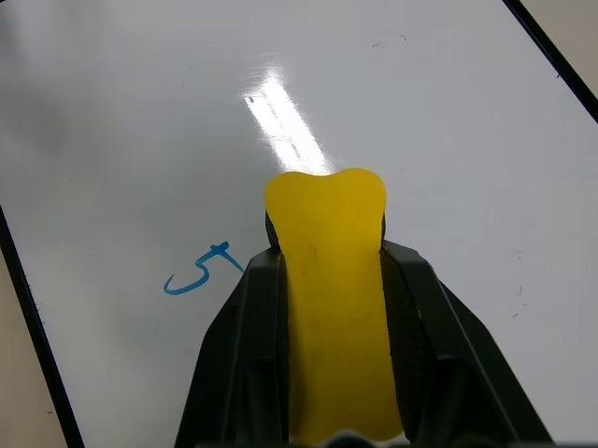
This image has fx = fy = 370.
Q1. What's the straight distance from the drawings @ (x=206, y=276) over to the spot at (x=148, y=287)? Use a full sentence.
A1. The vector from the drawings @ (x=206, y=276) to the spot at (x=148, y=287) has a length of 0.8in.

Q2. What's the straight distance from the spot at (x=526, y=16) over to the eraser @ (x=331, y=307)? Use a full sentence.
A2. The vector from the spot at (x=526, y=16) to the eraser @ (x=331, y=307) has a length of 5.6in.

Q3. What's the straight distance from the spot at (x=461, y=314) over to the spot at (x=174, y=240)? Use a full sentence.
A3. The vector from the spot at (x=461, y=314) to the spot at (x=174, y=240) has a length of 3.9in.

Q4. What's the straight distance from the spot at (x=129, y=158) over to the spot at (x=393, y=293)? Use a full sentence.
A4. The vector from the spot at (x=129, y=158) to the spot at (x=393, y=293) has a length of 4.3in.

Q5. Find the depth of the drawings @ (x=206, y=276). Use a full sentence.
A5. Seen from the camera, the drawings @ (x=206, y=276) lie at a depth of 5.1in.

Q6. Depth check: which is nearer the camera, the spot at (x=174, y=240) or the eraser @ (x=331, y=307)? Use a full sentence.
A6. Between the eraser @ (x=331, y=307) and the spot at (x=174, y=240), the nearer to the camera turns out to be the eraser @ (x=331, y=307).

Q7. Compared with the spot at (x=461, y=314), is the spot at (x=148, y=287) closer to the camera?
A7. no

